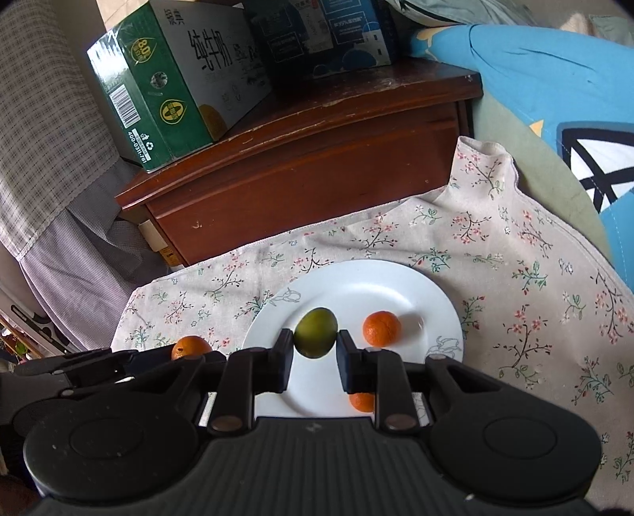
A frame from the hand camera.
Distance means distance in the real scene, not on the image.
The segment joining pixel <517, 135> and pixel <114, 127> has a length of 86.7 cm.
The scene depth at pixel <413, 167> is 34.0 cm.
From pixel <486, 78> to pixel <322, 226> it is 28.1 cm.
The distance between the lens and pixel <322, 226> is 39.4 cm.
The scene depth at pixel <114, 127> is 60.1 cm.
